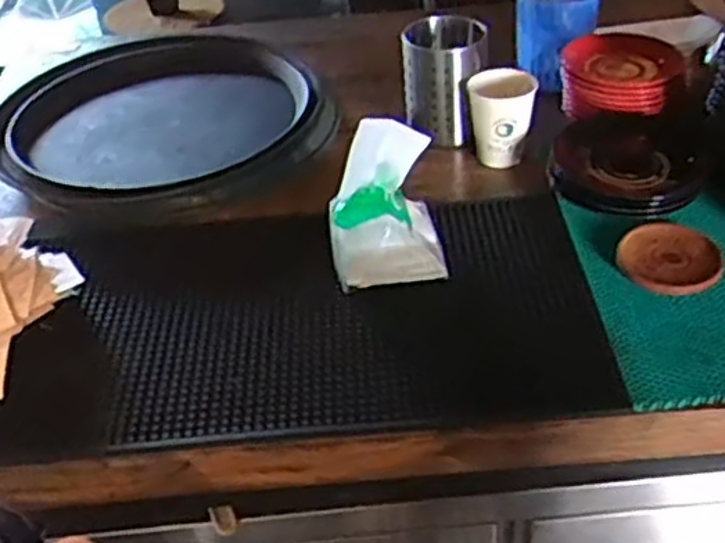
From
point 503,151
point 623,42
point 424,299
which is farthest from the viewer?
point 623,42

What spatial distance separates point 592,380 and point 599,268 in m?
0.146

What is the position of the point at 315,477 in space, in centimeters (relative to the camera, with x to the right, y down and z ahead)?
(-4.0, 17.4, 71.9)

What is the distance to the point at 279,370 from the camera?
2.403 ft

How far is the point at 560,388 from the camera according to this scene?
0.699 m

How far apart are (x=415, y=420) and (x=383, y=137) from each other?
26.9 centimetres

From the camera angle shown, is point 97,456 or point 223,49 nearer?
point 97,456

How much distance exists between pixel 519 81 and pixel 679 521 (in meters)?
0.499

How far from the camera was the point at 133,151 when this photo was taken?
0.991 m

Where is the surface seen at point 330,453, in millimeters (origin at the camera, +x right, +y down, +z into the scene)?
(-26, 149, 697)

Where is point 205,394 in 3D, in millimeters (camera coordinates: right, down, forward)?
(-132, 103, 722)

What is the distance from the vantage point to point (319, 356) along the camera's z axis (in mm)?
737

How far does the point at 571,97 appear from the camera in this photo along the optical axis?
100.7cm

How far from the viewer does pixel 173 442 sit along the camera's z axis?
0.677 metres

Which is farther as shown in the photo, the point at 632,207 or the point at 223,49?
the point at 223,49

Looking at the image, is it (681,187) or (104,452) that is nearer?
(104,452)

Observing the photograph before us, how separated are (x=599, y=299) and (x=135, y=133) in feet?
1.908

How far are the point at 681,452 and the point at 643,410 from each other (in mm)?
77

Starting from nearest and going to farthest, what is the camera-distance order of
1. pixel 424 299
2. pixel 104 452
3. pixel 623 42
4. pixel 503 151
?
pixel 104 452 < pixel 424 299 < pixel 503 151 < pixel 623 42

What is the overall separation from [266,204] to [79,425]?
329 millimetres

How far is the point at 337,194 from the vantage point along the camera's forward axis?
81.2cm

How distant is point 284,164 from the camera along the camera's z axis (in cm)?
100.0

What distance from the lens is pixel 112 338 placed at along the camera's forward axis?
78.1 cm
